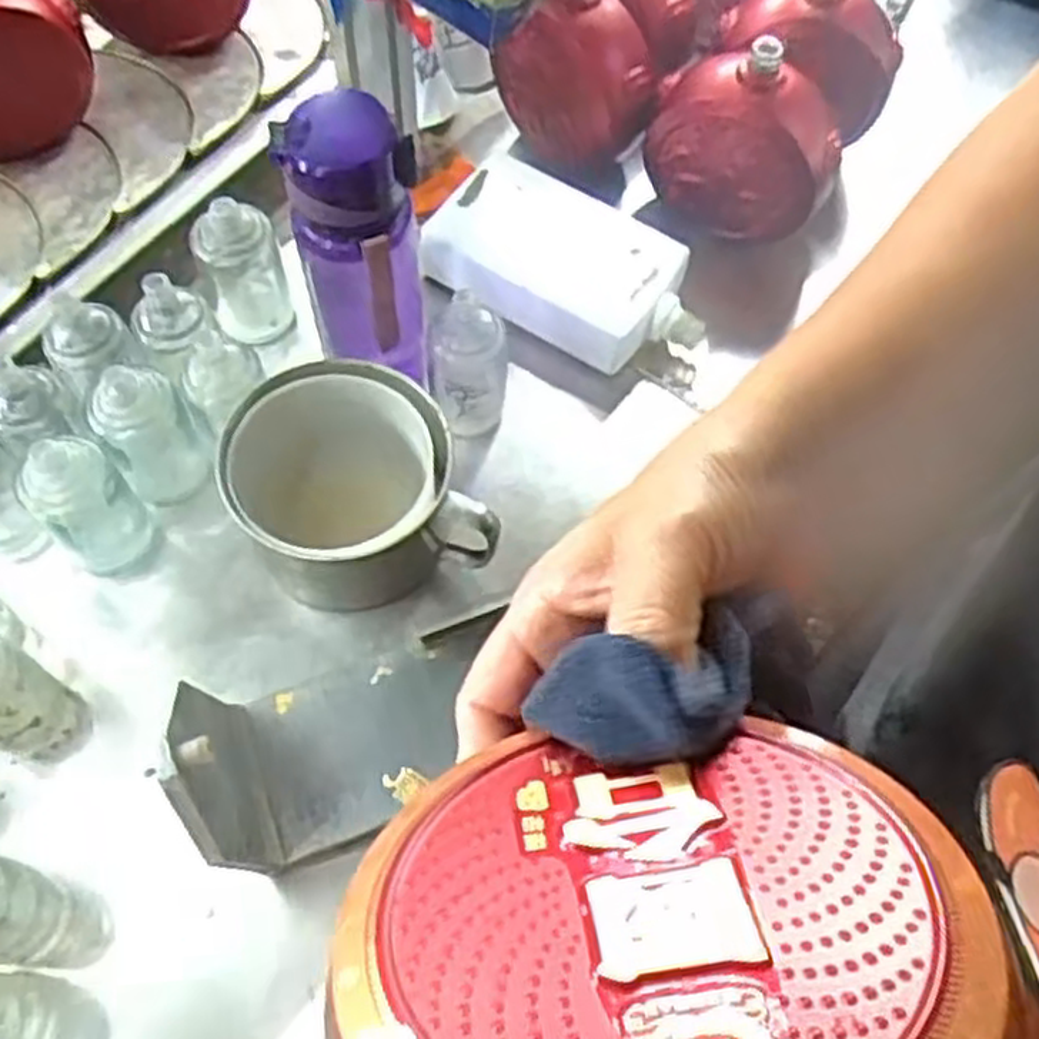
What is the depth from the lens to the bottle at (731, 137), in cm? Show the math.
Opposite edges: (762, 34), (760, 241)
Actual size parallel to the image plane: about 14.7 cm
Size in pixels = sqrt((762 - 760)^2 + (241 - 34)^2) = 207 px
Focal length: about 1040 px
Depth = focal length * actual size / size in pixels = 1040 * 14.7 / 207 = 73.9 cm
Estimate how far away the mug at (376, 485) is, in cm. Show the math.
Opposite edges: (283, 371), (403, 598)
Actual size parallel to the image plane: about 16.4 cm
Size in pixels = sqrt((403 - 283)^2 + (598 - 371)^2) = 257 px
Depth = focal length * actual size / size in pixels = 1040 * 16.4 / 257 = 66.4 cm
